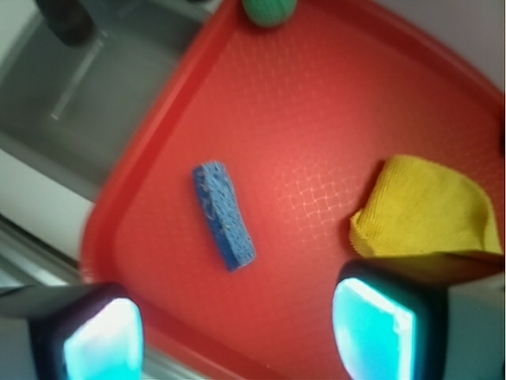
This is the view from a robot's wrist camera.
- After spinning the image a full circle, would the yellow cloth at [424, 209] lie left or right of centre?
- Right
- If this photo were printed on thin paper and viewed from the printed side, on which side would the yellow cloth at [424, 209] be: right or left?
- Right
